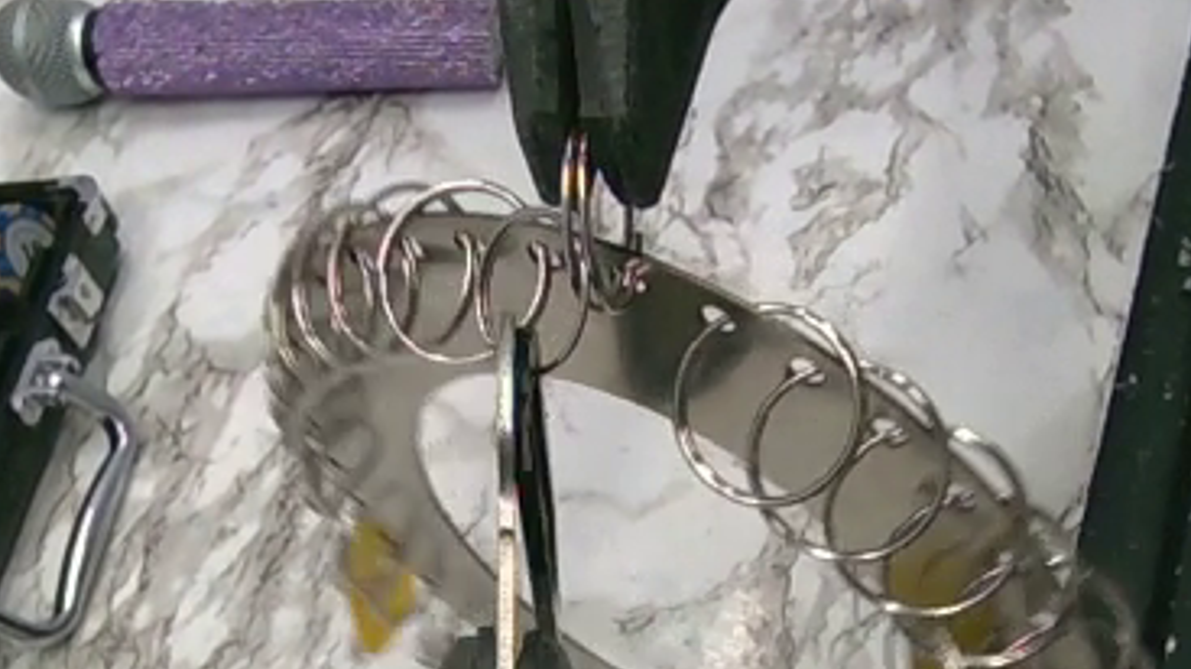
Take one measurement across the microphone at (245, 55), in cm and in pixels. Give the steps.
Real size ≈ 4.0 cm
Opposite edges: (245, 1), (245, 95)
Size in pixels = 95 - 1 = 94 px
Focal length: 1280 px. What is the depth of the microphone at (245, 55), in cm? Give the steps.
Depth = focal length × real size / size in pixels = 1280 × 4.0 / 94 = 54.5 cm
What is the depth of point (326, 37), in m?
0.55
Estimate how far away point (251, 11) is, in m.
0.56
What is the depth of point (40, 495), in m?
0.47
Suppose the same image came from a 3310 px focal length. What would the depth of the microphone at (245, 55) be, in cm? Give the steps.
Depth = focal length × real size / size in pixels = 3310 × 4.0 / 94 = 140.9 cm
